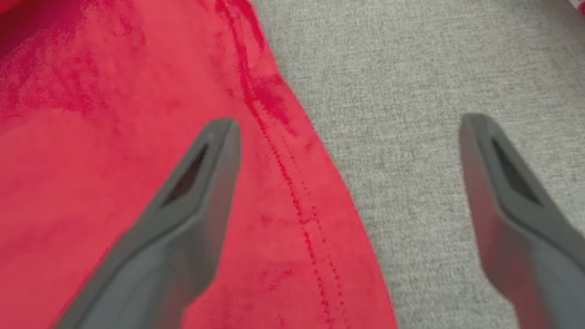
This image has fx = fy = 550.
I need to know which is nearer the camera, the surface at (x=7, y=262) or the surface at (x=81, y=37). the surface at (x=7, y=262)
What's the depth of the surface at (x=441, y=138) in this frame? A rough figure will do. 188 millimetres
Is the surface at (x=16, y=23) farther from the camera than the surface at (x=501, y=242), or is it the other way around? the surface at (x=16, y=23)
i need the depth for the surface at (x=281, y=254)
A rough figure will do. 163 millimetres
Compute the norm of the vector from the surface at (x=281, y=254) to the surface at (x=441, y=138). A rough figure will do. 69 millimetres
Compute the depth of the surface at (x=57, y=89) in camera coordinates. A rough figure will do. 221 millimetres
